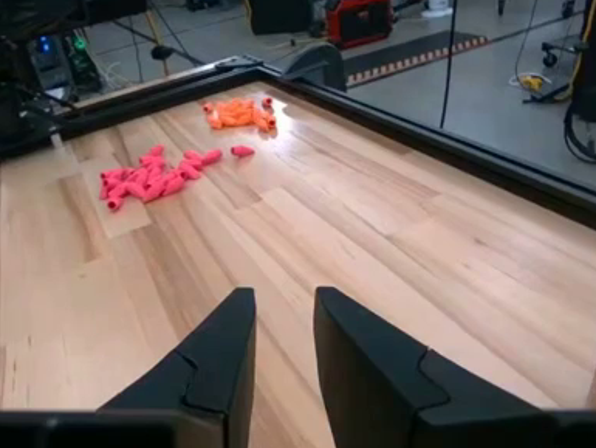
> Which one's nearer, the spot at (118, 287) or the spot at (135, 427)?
The spot at (135, 427).
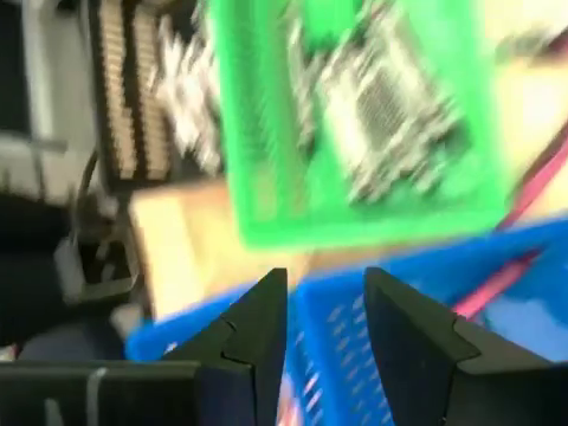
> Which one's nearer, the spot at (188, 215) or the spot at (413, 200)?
The spot at (413, 200).
